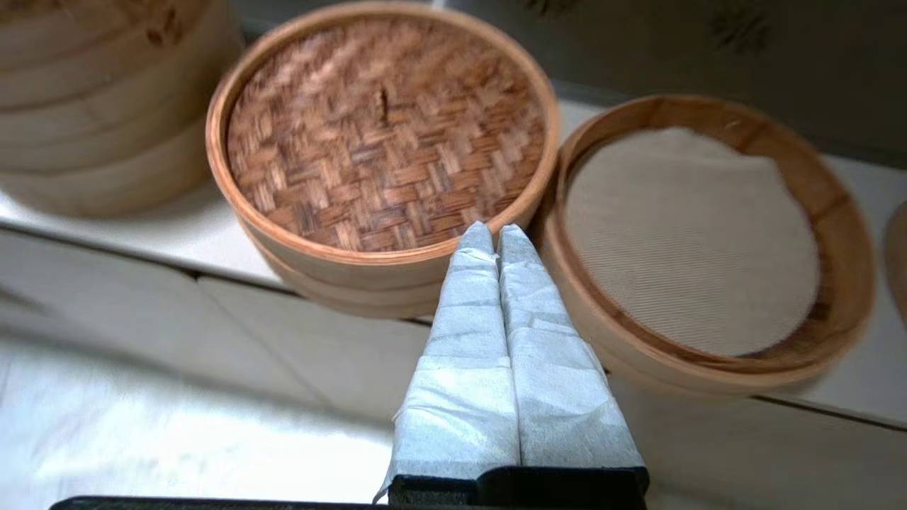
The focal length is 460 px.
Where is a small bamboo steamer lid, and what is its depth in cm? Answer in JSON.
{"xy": [675, 369], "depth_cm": 31.8}
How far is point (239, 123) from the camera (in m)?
0.361
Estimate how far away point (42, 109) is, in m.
0.321
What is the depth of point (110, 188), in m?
0.402
